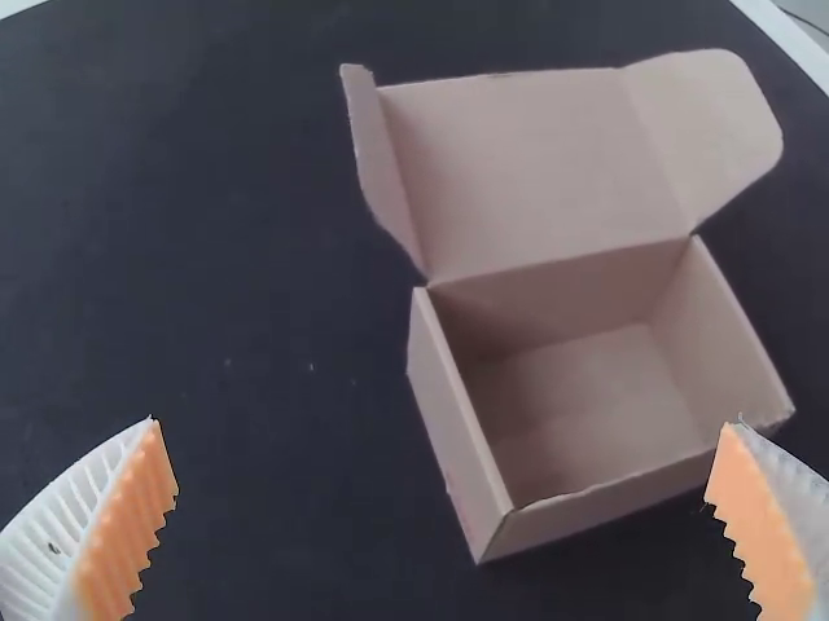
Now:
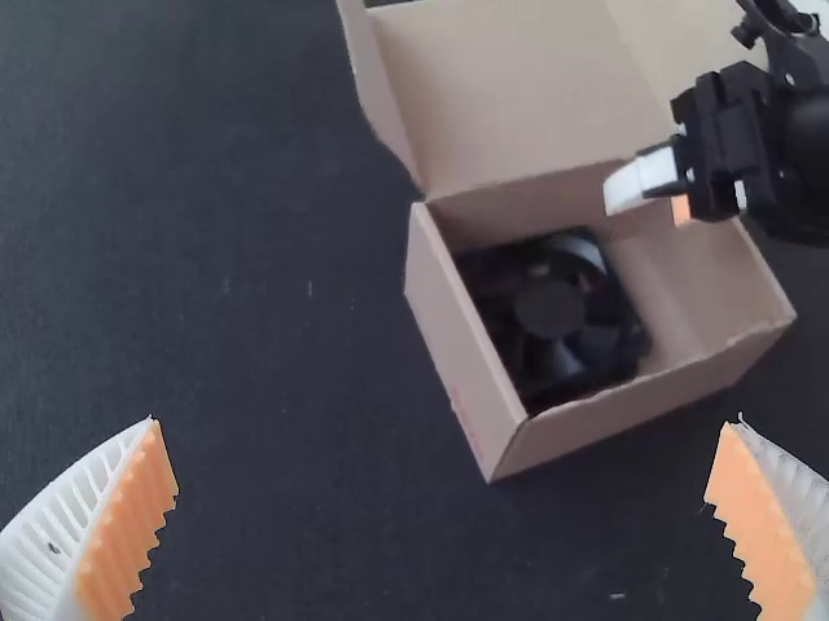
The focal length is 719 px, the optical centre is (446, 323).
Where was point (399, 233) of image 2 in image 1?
[404, 312]
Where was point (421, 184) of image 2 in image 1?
[424, 269]
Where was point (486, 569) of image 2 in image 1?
out of view
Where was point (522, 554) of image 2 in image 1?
out of view
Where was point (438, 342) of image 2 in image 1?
[435, 426]
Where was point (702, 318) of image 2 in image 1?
[704, 409]
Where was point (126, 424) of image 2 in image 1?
hidden
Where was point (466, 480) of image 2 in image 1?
[456, 564]
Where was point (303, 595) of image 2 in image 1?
out of view
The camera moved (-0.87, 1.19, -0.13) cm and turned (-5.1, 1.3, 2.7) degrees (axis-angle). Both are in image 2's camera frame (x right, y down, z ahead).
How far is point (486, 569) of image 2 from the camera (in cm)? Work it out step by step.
In image 1: out of view, so can't triangulate
Depth ≈ 35.4 cm
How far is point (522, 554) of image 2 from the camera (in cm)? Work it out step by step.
In image 1: out of view, so can't triangulate
Depth ≈ 36.0 cm
